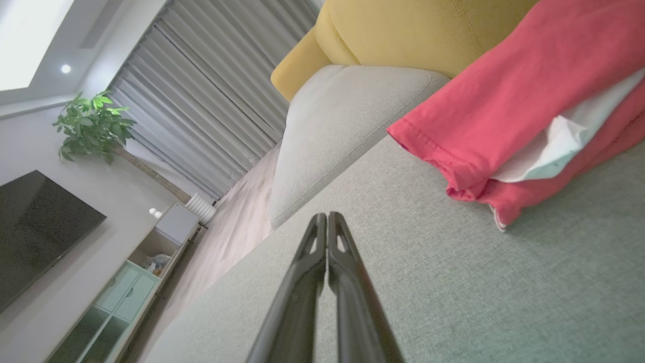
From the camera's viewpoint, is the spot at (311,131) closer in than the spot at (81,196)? yes
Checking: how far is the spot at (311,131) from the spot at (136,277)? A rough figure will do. 7 feet
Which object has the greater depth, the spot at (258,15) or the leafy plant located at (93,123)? the spot at (258,15)
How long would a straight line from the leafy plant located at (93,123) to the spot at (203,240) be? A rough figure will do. 5 feet
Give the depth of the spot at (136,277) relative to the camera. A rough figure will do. 6 feet
